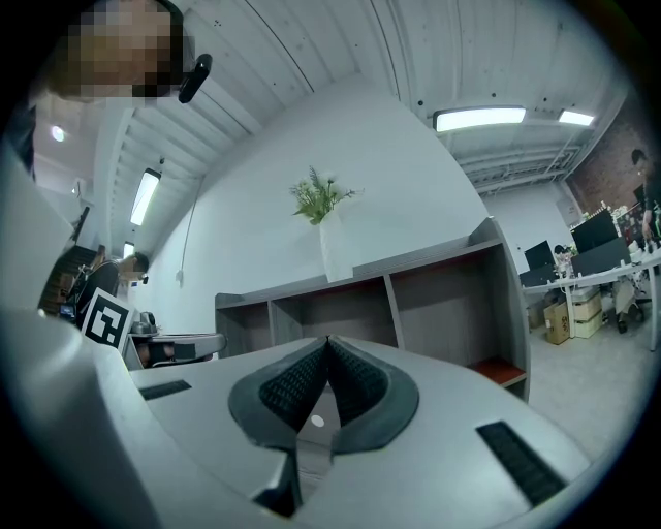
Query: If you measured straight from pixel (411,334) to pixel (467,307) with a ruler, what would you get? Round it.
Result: Straight line: 0.16 meters.
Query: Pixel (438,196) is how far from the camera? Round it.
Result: Roughly 0.40 meters from the viewpoint.
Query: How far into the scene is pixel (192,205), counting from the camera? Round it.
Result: I'd estimate 1.39 meters.
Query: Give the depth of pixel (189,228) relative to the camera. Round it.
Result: Its depth is about 1.23 meters.
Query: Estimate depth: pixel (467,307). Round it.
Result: I'd say 0.32 meters.
